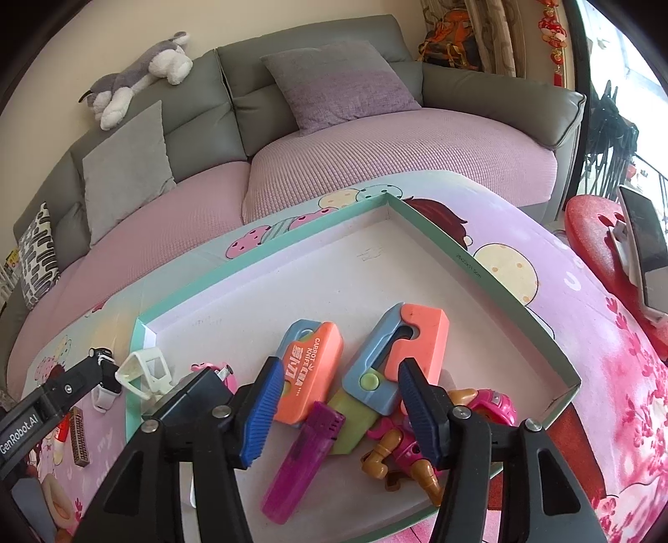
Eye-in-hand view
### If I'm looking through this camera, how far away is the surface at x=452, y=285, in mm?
Roughly 186 millimeters from the viewpoint.

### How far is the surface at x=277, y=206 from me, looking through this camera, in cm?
40.3 centimeters.

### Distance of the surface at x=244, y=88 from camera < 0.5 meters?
No.

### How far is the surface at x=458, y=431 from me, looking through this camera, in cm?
6.7 centimeters or so.

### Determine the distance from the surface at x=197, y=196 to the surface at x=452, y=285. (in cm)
Close to 58.1 centimeters.

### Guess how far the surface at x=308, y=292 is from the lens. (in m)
It's 0.214 meters away.

